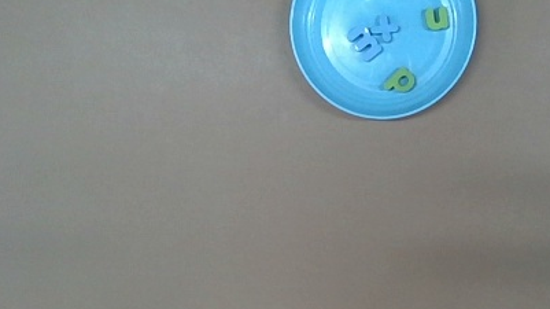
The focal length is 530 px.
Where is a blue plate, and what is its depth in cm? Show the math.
Position in the image: (383, 11)
Endpoints: (291, 24), (475, 24)
Apparent span = 475 - 291 = 184 px
Physical span ≈ 19.8 cm
Depth = focal length · physical span / apparent span = 530 · 19.8 / 184 = 57.0 cm
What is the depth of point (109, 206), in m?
0.629
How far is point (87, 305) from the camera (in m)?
0.648
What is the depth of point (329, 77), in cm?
58.8
